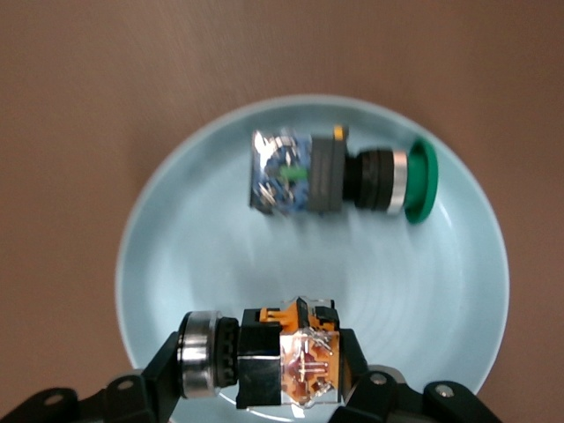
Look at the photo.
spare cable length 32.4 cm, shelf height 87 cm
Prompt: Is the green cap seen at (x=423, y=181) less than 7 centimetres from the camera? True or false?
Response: false

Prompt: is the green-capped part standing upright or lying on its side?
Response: lying on its side

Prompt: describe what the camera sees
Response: A black gripper holds a switch-like part with a clear and orange housing over a light blue plate, where a similar part with a green cap is lying on a brown surface's plate.

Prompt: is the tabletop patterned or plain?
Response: plain brown

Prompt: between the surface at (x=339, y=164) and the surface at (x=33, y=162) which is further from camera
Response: surface at (x=33, y=162)

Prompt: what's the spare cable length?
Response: 32.4 cm

